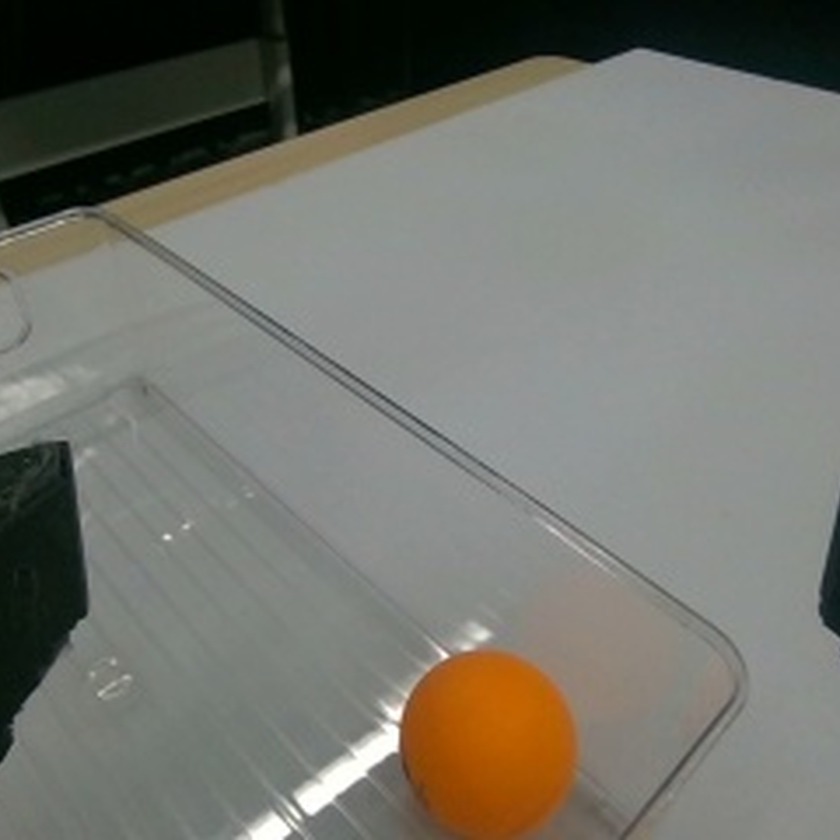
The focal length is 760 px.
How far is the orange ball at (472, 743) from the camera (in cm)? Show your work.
True size ≈ 3.9 cm
Endpoints: (400, 743), (575, 743)
Size in pixels = 575 - 400 = 175 px
Depth = focal length * true size / size in pixels = 760 * 3.9 / 175 = 16.9 cm
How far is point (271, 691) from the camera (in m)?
0.215
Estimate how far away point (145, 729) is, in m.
0.207
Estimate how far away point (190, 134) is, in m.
2.150
